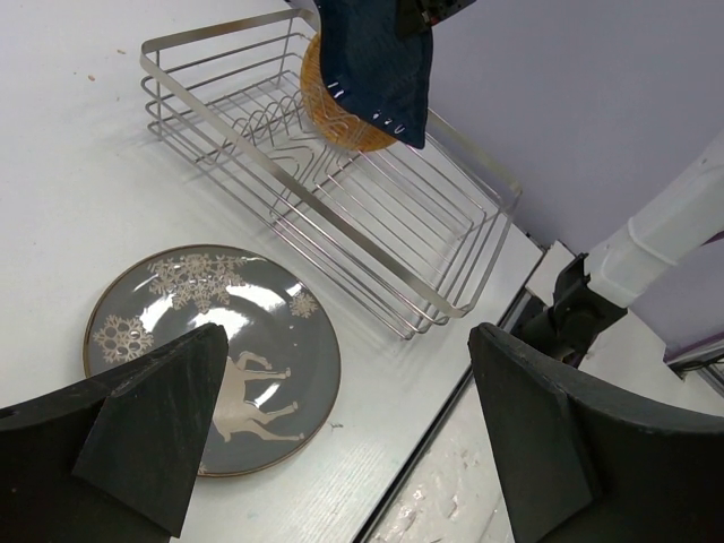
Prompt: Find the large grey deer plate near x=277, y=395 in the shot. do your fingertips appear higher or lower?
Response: higher

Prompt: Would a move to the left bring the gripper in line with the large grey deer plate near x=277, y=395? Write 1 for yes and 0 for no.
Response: 1

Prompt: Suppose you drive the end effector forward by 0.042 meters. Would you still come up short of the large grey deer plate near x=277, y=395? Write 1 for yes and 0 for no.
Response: 1

